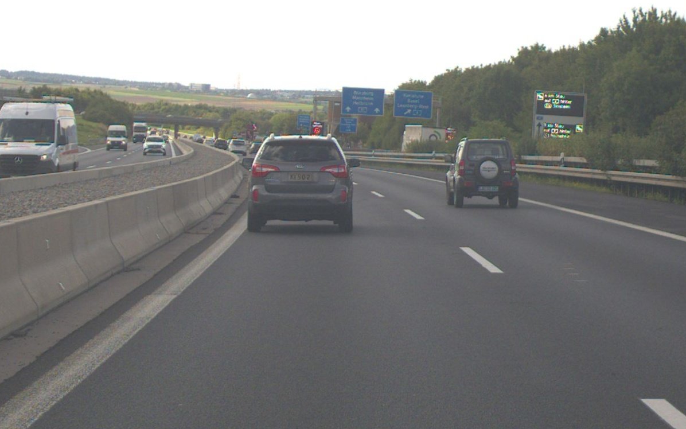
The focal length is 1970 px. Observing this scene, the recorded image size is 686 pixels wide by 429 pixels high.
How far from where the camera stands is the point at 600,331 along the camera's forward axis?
16326 millimetres

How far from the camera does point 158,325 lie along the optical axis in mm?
16692

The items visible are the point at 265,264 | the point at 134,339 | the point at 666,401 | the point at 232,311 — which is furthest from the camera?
the point at 265,264

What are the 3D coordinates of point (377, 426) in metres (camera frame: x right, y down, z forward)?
(0.19, 1.14, 10.71)

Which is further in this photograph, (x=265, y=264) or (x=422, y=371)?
(x=265, y=264)

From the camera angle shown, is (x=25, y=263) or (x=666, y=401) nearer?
(x=666, y=401)

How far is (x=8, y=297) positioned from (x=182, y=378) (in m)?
3.16

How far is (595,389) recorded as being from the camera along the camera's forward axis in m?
12.6

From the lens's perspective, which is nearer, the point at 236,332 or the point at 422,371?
the point at 422,371

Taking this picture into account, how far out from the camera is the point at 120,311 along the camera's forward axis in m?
17.9

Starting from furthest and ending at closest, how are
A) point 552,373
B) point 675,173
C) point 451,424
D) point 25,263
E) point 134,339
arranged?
point 675,173, point 25,263, point 134,339, point 552,373, point 451,424

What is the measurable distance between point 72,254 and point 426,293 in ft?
11.8

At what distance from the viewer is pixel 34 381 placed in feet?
41.7

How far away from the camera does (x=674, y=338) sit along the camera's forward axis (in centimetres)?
1561

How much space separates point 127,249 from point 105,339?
27.3 ft

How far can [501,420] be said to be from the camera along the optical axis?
36.4 feet

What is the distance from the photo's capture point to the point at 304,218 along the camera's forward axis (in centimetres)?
3302

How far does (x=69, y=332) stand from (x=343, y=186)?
1635 cm

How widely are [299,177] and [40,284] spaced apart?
49.6 feet

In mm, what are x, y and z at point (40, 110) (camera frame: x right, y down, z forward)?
(-9126, -3108, 59378)

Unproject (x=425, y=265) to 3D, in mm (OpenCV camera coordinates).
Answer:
(1041, 636, 24834)

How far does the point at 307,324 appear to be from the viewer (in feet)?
55.1

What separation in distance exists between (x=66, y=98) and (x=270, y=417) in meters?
50.2
